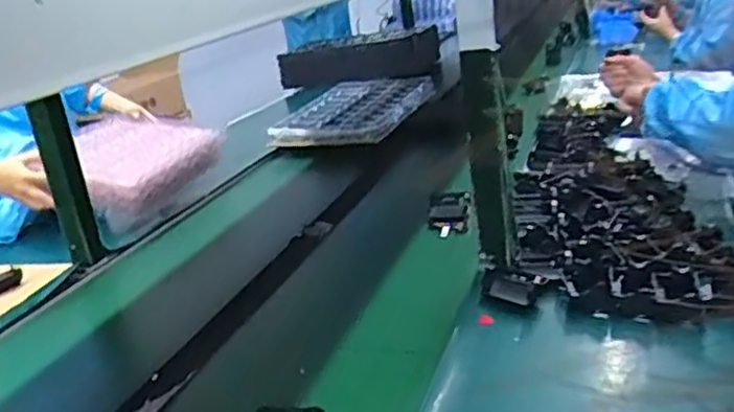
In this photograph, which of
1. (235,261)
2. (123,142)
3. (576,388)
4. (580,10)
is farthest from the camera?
(580,10)

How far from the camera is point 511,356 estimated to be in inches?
30.35

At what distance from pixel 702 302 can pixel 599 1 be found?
5.612ft

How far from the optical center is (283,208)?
1481mm

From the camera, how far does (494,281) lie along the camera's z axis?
0.876 meters

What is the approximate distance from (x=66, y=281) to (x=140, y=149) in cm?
43.4

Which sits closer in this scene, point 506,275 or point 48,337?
point 506,275

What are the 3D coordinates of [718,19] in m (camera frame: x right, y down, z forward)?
(0.823, -0.436, 1.654)

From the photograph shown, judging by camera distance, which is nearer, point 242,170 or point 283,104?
point 242,170

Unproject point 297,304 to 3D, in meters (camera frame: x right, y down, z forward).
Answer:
(-0.136, 0.193, 1.385)

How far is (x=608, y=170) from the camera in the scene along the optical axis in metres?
1.120

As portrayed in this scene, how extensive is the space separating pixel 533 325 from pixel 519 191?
0.363 metres

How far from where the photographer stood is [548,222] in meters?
1.015

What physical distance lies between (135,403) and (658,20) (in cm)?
164.6

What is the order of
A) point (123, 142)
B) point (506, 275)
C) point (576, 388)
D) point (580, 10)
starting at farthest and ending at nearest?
point (580, 10) > point (123, 142) > point (506, 275) > point (576, 388)

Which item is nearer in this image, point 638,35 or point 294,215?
point 294,215

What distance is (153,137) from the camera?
1.492 m

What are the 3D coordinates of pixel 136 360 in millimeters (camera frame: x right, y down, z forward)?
(-397, 265, 1217)

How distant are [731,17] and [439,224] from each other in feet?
3.227

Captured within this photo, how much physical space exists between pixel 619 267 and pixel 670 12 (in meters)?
1.226

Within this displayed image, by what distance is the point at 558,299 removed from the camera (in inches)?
32.75

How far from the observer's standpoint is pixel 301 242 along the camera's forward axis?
114.3cm

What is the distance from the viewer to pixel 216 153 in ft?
5.130
